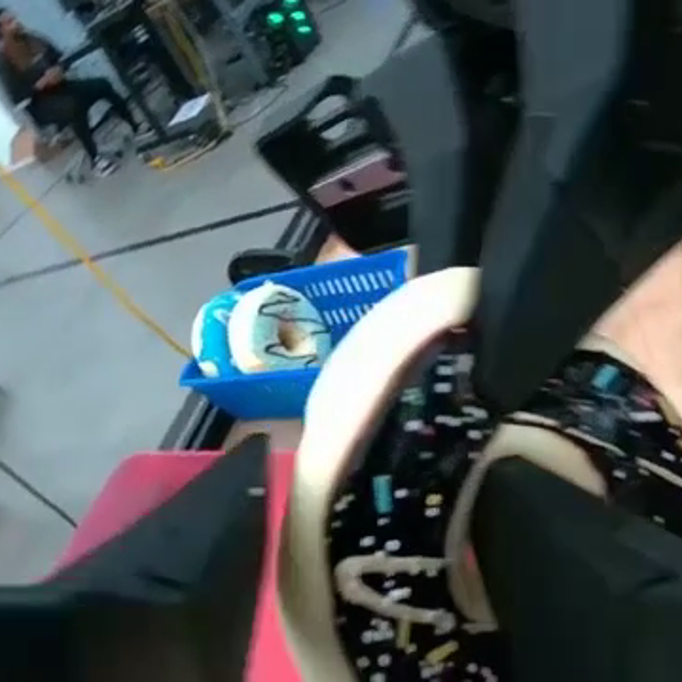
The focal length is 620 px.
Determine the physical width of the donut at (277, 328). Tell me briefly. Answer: Something like 2.6 in.
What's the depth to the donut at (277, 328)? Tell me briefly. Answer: It's roughly 16.5 in from the lens.
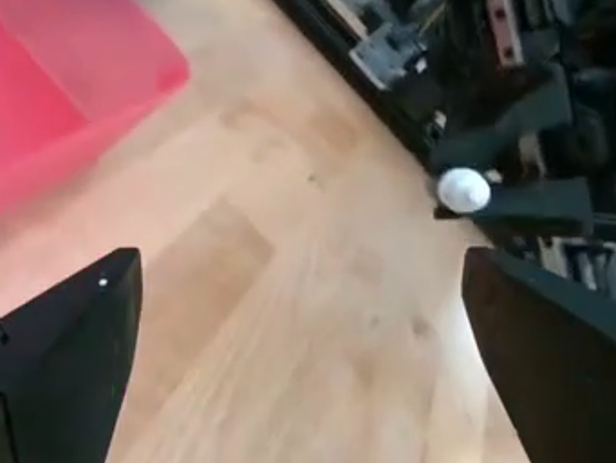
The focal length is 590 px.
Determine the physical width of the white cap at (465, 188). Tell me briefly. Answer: Something like 0.8 in.
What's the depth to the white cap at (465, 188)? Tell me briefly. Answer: It's roughly 9.5 in from the lens.
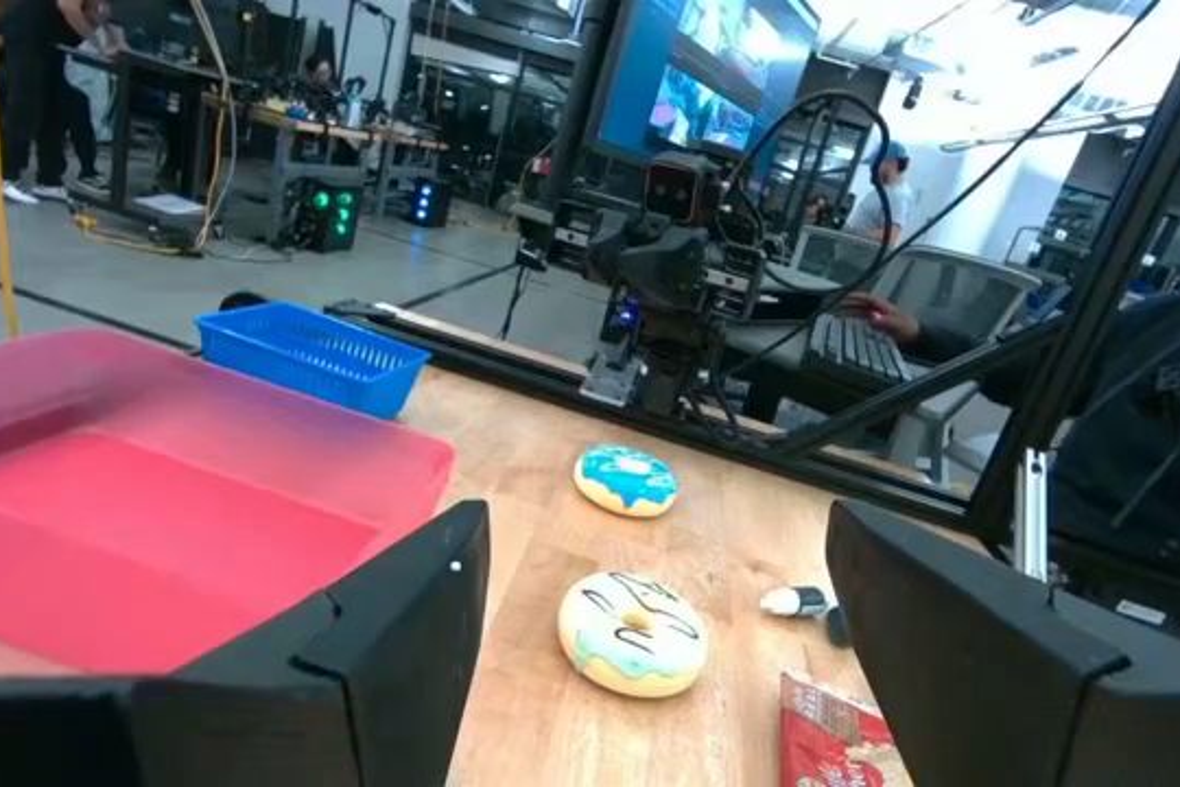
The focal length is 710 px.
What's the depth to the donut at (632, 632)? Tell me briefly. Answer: It's roughly 14.5 in from the lens.
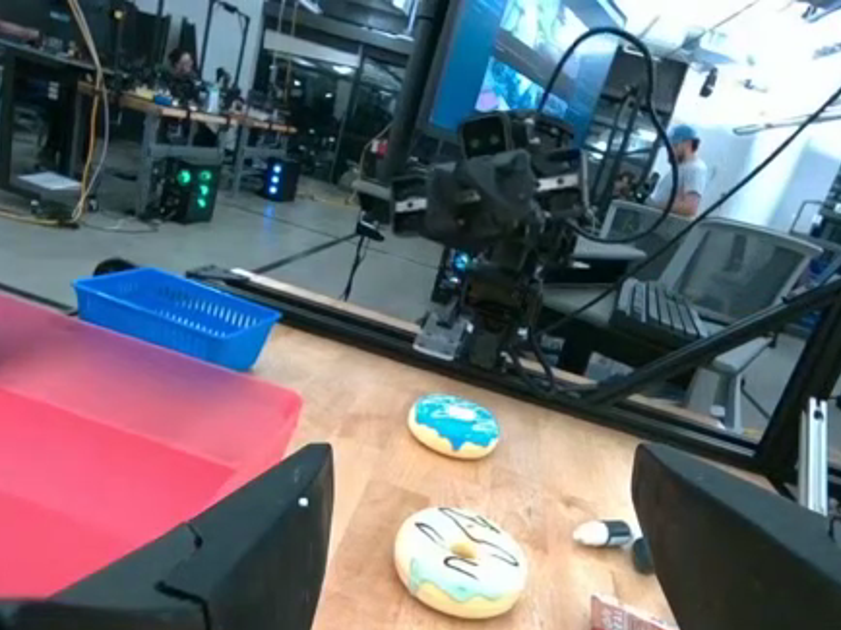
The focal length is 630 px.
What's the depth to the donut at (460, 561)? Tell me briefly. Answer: It's roughly 14.5 in from the lens.
